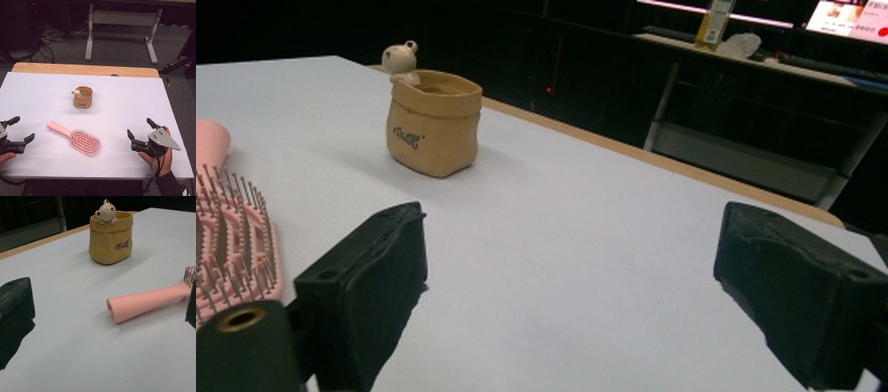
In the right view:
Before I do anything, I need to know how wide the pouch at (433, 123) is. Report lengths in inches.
It's about 3.1 inches across.
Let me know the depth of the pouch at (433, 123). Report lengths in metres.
I'd estimate 0.293 metres.
